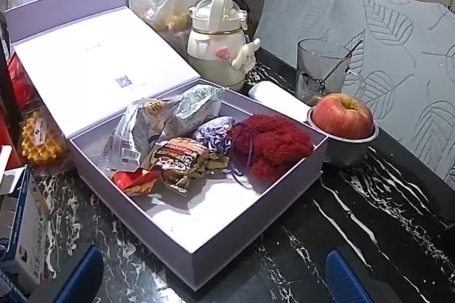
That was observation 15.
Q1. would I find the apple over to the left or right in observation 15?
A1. Right.

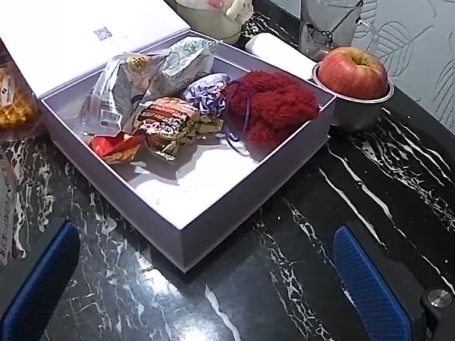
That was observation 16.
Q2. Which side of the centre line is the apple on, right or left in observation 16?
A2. Right.

